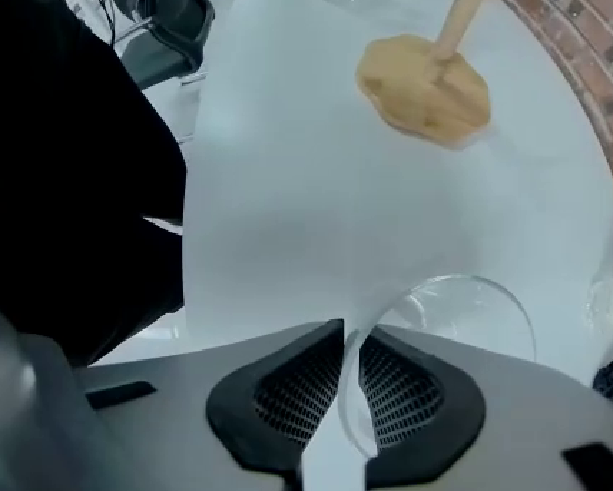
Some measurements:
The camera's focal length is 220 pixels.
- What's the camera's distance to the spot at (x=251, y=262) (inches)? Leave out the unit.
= 7.0
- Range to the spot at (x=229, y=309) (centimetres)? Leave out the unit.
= 17.6
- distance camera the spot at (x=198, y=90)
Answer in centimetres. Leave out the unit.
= 108.5
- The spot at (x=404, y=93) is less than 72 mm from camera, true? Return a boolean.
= False
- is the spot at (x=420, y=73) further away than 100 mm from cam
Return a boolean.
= True
